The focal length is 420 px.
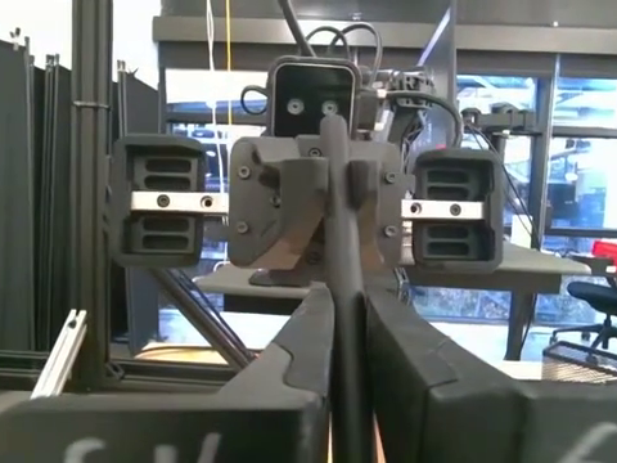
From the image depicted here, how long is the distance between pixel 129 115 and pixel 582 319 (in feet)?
11.32

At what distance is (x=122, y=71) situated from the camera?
2401mm

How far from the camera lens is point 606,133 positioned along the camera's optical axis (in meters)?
3.19

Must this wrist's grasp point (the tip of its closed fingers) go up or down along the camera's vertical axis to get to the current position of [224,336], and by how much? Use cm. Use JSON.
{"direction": "down", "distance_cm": 10.7}

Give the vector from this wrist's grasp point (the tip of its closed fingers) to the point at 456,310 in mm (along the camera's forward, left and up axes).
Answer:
(3181, -1162, -605)

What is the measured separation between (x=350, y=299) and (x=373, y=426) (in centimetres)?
2.8

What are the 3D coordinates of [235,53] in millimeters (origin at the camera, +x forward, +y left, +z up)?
(2902, 504, 1239)

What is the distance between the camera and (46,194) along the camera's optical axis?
2.26 meters

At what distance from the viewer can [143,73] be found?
293.3cm

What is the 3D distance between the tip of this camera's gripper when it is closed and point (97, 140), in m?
0.47

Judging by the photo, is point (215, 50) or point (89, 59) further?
point (215, 50)

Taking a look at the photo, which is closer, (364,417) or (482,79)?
(364,417)

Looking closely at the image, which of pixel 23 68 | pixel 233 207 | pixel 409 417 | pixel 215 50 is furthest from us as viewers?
pixel 215 50

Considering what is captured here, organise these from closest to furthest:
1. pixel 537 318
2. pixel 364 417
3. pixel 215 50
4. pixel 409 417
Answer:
pixel 409 417, pixel 364 417, pixel 215 50, pixel 537 318

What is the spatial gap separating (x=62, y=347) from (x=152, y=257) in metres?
0.39

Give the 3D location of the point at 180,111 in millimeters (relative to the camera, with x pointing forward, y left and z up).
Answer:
(3086, 943, 888)

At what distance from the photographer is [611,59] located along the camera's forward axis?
3.10 meters

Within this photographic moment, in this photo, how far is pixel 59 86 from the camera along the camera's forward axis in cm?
225.8

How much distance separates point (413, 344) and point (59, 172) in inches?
103.51

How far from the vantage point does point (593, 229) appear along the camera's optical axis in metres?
3.28

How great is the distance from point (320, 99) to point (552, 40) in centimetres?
357.9

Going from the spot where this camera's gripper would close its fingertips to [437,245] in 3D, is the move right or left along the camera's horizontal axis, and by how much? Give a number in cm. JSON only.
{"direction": "right", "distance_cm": 4.5}

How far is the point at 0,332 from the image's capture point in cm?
202.2

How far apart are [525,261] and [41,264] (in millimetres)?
2347

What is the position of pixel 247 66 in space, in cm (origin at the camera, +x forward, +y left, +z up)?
(290.3, 42.4, 114.9)

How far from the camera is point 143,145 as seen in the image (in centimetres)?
19.3

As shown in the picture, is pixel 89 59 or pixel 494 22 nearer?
pixel 89 59
